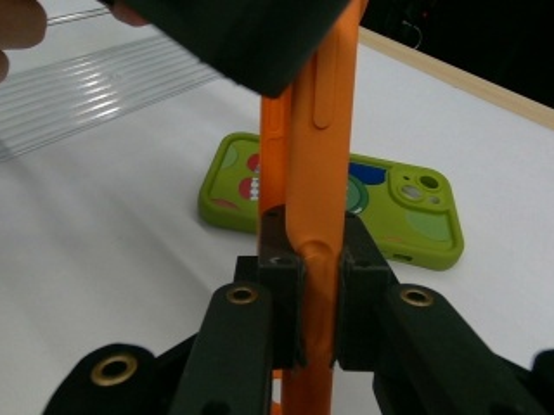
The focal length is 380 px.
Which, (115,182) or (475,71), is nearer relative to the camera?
(115,182)

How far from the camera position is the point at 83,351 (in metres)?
0.158

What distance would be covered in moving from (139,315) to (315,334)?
0.118 metres

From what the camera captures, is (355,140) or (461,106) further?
(461,106)

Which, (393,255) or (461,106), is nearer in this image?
(393,255)

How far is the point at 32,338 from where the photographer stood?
15.9cm

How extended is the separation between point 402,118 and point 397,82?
6.5 centimetres

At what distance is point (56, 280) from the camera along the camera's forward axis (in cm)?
17.9

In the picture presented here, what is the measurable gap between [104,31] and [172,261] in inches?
11.14

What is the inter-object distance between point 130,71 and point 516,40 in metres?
1.273

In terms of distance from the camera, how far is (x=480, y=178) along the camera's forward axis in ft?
0.887

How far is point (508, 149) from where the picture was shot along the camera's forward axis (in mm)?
301

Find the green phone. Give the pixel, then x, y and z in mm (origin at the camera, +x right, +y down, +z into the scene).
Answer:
[386,215], at (64, 5, 219)

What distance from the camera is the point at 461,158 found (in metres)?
0.285

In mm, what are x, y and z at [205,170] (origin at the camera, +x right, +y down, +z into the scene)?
(-46, -24, 243)

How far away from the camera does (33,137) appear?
24.5 cm

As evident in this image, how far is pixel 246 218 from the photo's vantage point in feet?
0.675

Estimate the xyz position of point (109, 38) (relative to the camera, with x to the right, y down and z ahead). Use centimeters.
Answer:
(-15.8, -15.9, 35.1)
